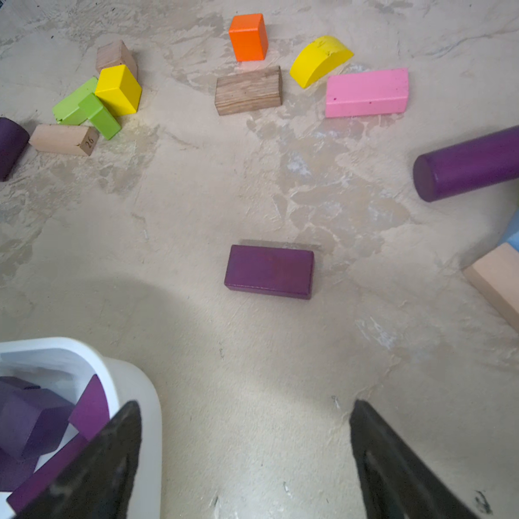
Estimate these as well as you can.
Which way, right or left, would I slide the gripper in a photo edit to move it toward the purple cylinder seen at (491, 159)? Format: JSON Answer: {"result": "right"}
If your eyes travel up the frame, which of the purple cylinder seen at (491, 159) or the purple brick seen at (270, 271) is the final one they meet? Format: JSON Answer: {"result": "the purple cylinder"}
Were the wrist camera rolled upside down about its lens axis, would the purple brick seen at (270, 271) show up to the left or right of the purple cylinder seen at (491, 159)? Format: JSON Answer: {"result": "right"}
